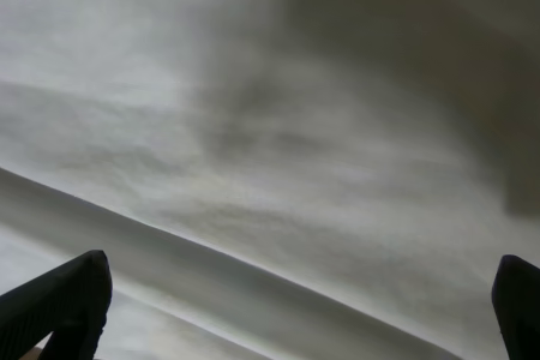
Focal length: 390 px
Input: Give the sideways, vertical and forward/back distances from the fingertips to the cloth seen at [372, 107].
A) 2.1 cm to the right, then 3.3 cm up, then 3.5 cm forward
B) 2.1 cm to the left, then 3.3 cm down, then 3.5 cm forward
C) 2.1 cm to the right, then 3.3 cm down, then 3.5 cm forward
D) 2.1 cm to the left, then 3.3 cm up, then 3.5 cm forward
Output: A
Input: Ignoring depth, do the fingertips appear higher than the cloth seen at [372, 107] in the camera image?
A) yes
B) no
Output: B
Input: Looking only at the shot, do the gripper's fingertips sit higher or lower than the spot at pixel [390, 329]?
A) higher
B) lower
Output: A
